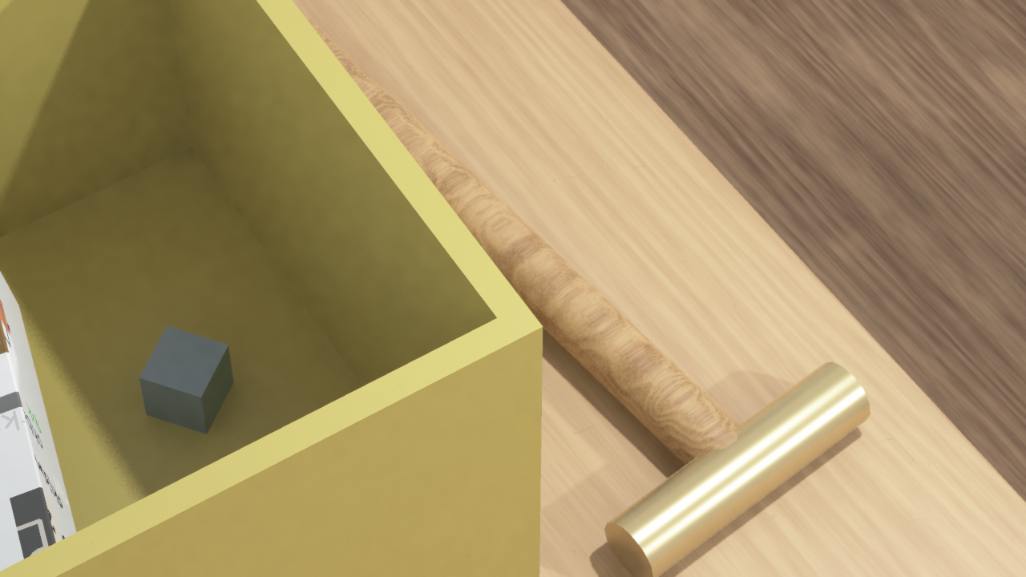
Prompt: the camera and the surface at (44,156) more than 580 millimetres apart?
A. No
B. Yes
Response: B. Yes

Prompt: Does the hammer located at (639,372) fall at a range of less than 2000 millimetres from the camera?
A. No
B. Yes
Response: B. Yes

Prompt: Please estimate how far the hammer located at (639,372) lies from the surface at (44,156).
A. 89 millimetres
B. 53 millimetres
C. 149 millimetres
D. 250 millimetres
Response: D. 250 millimetres

Prompt: Straight-line distance, the surface at (39,215) to the surface at (830,414)?
A. 327 millimetres
B. 170 millimetres
Response: A. 327 millimetres

Prompt: What distance is the cube located at (187,380) from the camera at?
A. 687 millimetres
B. 428 millimetres
C. 1102 millimetres
D. 1770 millimetres
Response: C. 1102 millimetres

